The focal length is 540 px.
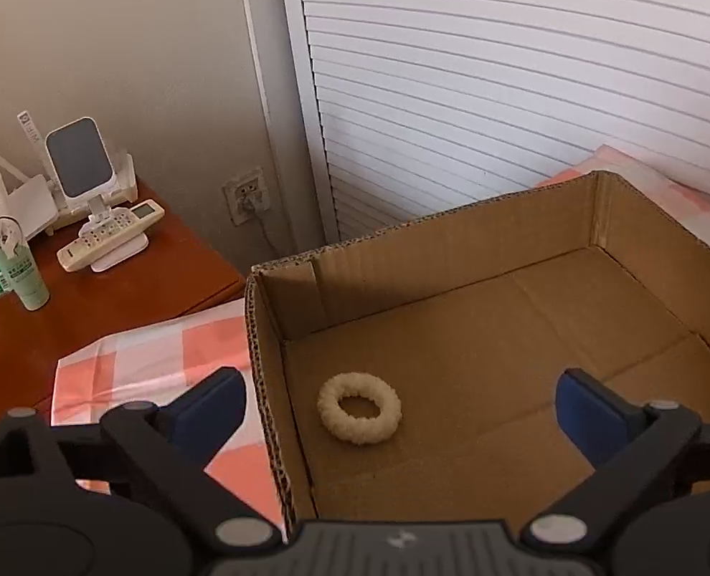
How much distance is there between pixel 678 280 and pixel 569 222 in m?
0.092

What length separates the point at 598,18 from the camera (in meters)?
0.431

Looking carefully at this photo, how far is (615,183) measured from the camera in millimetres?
328

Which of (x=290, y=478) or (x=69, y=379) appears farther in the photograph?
(x=69, y=379)

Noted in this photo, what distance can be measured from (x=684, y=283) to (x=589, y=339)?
0.231 ft

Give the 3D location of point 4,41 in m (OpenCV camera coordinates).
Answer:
(-0.503, -0.329, 0.573)

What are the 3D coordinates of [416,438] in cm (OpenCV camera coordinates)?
(3.2, 8.0, 27.7)

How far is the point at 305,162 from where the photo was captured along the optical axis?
1.003 meters

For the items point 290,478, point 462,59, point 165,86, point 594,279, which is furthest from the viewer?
point 165,86

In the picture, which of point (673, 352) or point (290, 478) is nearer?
point (290, 478)

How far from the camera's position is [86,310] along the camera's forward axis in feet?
1.659

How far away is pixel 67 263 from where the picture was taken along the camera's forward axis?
1.738 ft

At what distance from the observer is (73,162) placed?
0.526 m

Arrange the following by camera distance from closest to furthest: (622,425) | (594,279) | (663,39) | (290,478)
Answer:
(622,425) → (290,478) → (594,279) → (663,39)

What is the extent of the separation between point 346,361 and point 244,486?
3.88 inches

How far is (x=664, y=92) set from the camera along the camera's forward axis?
0.418 m

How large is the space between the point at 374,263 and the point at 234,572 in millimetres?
281

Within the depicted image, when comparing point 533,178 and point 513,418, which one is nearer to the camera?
point 513,418

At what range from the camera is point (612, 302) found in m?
0.325

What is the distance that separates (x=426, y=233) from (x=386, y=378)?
9.3 centimetres

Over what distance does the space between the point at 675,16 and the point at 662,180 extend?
15.9 centimetres

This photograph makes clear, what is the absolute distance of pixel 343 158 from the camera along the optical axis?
921 millimetres

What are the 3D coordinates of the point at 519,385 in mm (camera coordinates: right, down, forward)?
(93, 57, 292)
